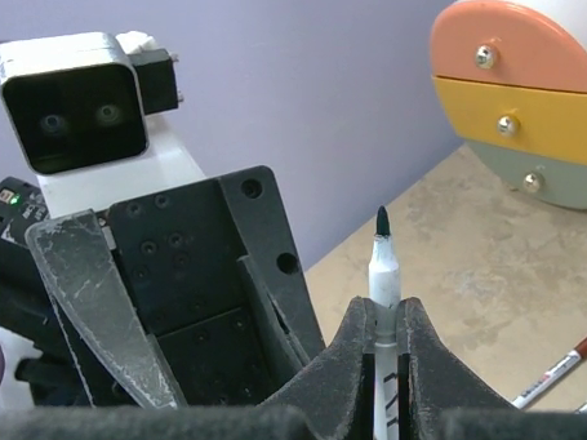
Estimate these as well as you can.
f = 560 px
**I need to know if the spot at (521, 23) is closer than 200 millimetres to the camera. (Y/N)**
N

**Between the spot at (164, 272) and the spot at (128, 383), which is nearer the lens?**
the spot at (128, 383)

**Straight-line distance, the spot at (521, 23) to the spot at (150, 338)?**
390 millimetres

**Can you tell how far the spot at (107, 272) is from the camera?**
195 millimetres

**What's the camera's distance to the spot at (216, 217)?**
220 millimetres

